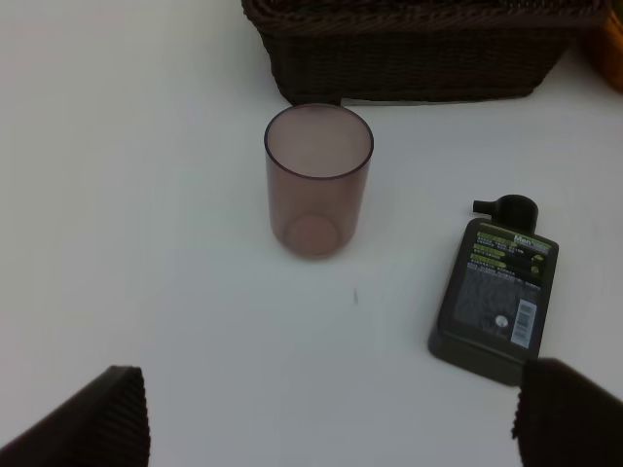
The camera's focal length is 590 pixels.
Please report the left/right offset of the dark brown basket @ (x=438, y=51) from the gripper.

Roughly 0.096 m to the right for the dark brown basket @ (x=438, y=51).

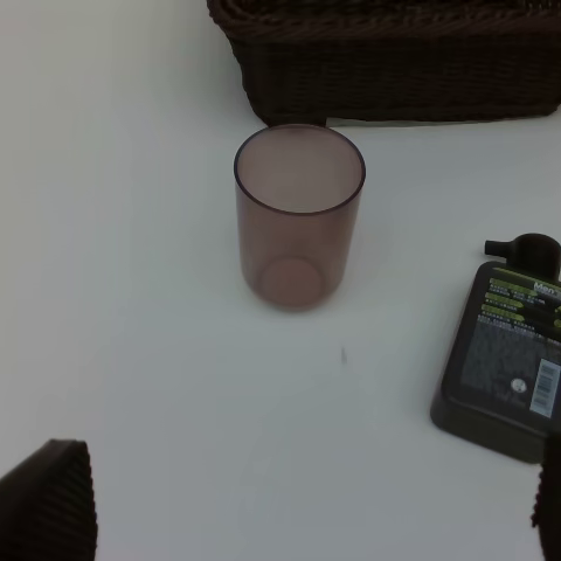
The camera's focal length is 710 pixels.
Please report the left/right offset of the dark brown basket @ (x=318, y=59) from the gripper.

Roughly 0.013 m to the right for the dark brown basket @ (x=318, y=59).

